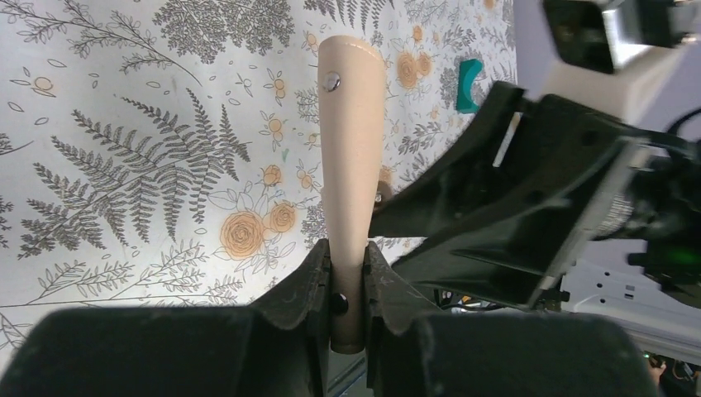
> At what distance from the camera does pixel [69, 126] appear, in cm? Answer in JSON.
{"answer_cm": 21.1}
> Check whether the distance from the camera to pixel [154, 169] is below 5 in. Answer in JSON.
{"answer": false}
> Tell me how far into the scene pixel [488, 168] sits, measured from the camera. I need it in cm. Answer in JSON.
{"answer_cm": 21.0}
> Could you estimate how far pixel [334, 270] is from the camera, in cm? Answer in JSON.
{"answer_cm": 11.9}
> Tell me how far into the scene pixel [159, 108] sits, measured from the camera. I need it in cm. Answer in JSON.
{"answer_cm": 24.6}
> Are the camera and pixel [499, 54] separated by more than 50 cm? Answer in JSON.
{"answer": true}
